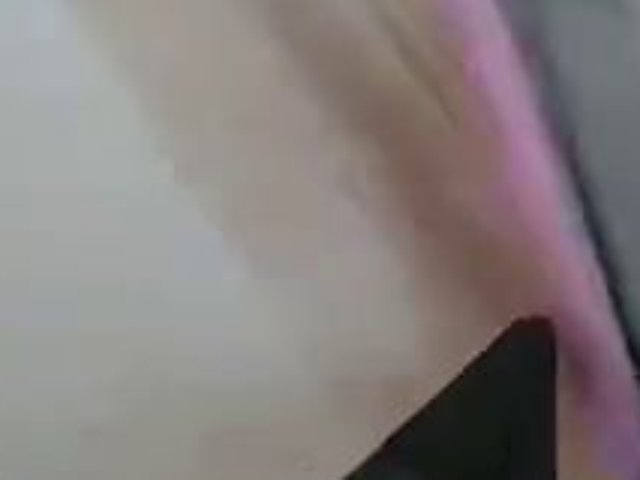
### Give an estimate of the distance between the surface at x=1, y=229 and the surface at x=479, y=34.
Approximately 8.3 centimeters

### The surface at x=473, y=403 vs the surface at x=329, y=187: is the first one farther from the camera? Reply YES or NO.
NO

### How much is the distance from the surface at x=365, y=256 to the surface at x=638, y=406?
Approximately 5.2 centimeters

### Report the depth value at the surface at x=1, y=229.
Approximately 16.6 centimeters

